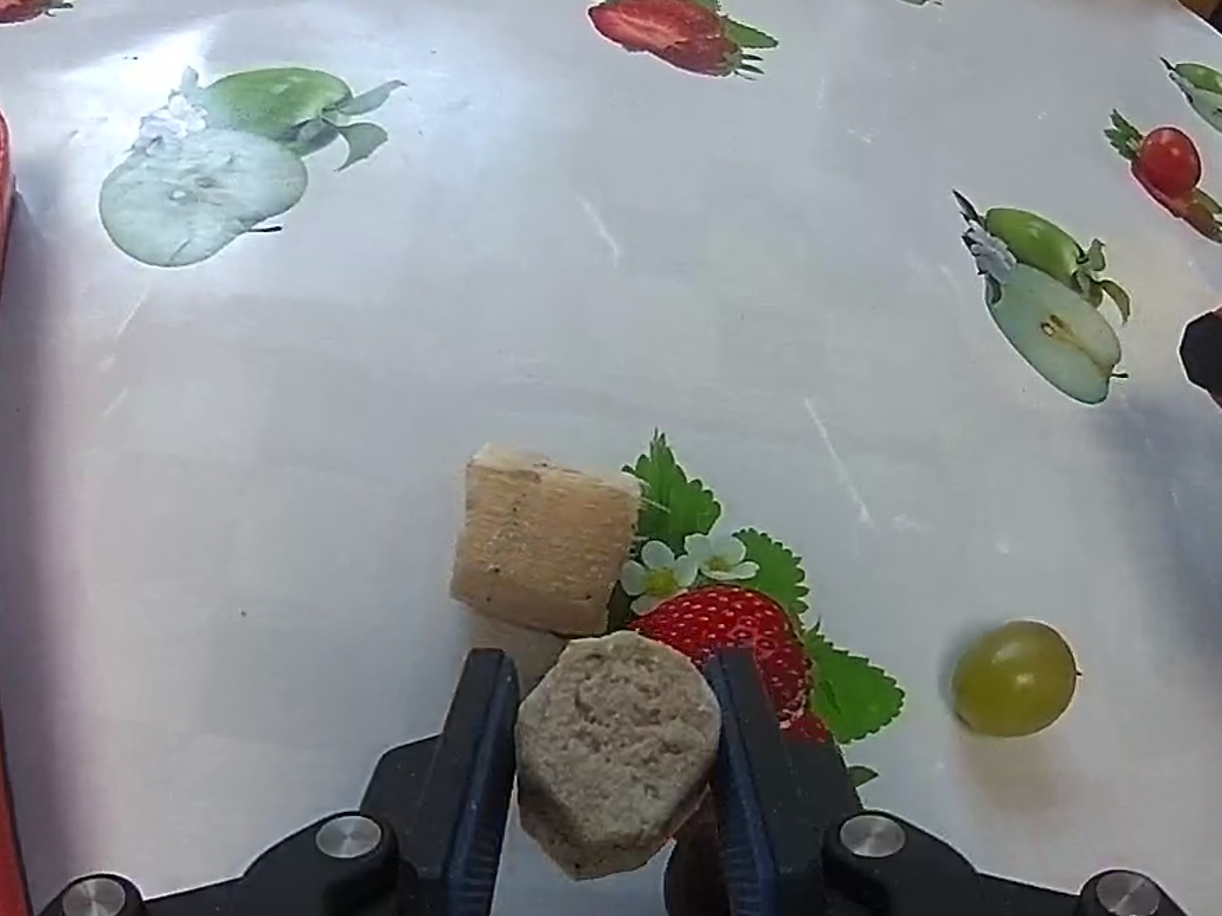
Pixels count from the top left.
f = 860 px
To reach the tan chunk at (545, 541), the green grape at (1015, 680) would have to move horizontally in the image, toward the left.
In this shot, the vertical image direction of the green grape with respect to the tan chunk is down.
